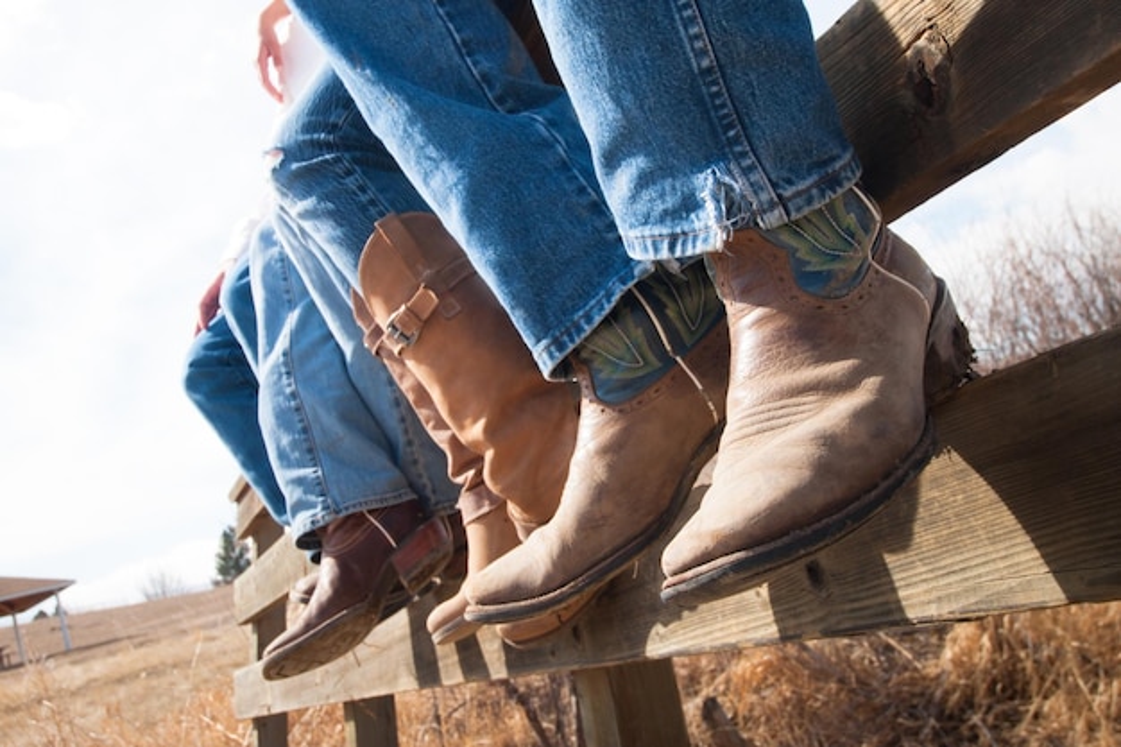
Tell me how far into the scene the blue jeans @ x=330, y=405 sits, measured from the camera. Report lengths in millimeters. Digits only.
1460
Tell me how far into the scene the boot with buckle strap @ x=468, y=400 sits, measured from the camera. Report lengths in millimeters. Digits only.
1106
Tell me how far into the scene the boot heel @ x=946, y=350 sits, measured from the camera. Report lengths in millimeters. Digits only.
901
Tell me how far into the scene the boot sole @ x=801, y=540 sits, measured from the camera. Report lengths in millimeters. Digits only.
805
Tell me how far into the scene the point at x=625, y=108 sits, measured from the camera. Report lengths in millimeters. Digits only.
872
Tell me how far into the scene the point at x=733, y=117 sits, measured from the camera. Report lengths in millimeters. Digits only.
851
